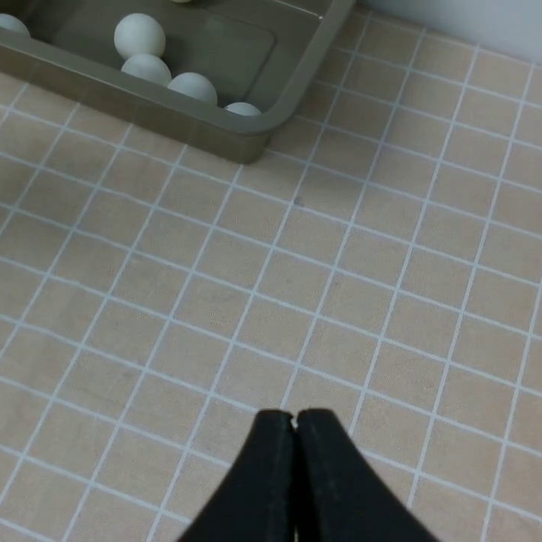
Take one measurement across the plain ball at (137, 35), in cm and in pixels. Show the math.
Actual size ≈ 4.0 cm
Edge pixels: (113, 38), (163, 33)
Apparent size = √((163 - 113)² + (38 - 33)²) = 50 px
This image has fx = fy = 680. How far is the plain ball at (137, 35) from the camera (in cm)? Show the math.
Distance = focal length × actual size / apparent size = 680 × 4.0 / 50 = 54.4 cm
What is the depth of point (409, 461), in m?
0.44
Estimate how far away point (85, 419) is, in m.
0.45
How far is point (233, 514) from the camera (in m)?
0.08
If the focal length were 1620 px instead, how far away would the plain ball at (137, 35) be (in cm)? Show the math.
Distance = focal length × actual size / apparent size = 1620 × 4.0 / 50 = 129.6 cm
